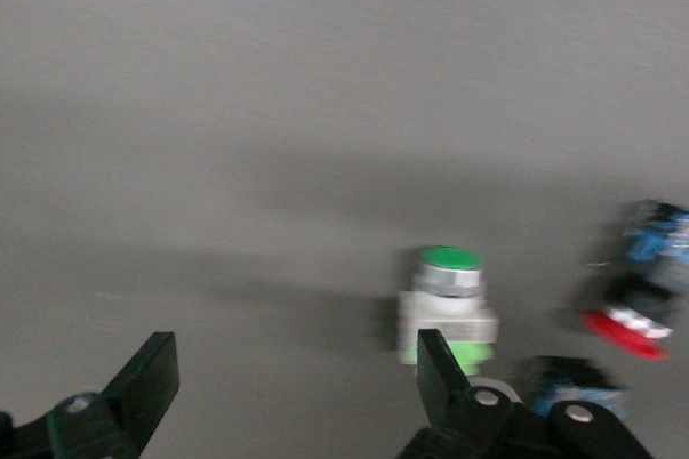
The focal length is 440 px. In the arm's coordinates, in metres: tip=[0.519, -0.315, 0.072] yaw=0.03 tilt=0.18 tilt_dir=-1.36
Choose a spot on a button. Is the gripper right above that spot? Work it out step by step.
Button: pixel (449, 306)
Going straight down, the gripper lands at: (302, 269)
Error right in the picture ≈ 0.075 m
Error up in the picture ≈ -0.011 m
Picture right, in the arm's axes = (cos(yaw), sin(yaw)) = (cos(0.03), sin(0.03)) = (1.000, 0.030)
Picture up, in the arm's axes = (-sin(yaw), cos(yaw)) = (-0.030, 1.000)
Move = error right × picture right + error up × picture up = 0.075 × (1.000, 0.030) + (-0.011) × (-0.030, 1.000) = (0.075, -0.009) m
Target = tip + move = (0.519, -0.315) + (0.075, -0.009) = (0.594, -0.324) m
Length of the move = √(0.075² + (-0.009)²) = 0.076 m
Lined up (within 0.02 m)? 0.076 ≥ 0.02, so no
